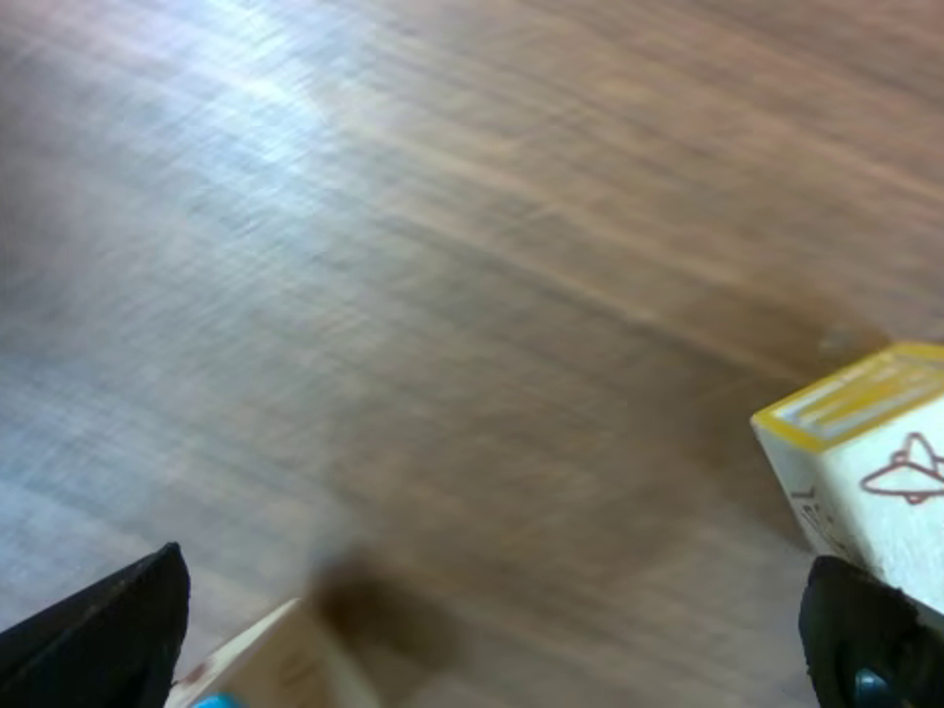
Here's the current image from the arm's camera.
Q: How big is the gap between the gripper tips and the cream picture cube at (919, 453)?
A. 6.1 centimeters
B. 3.4 centimeters
A: A
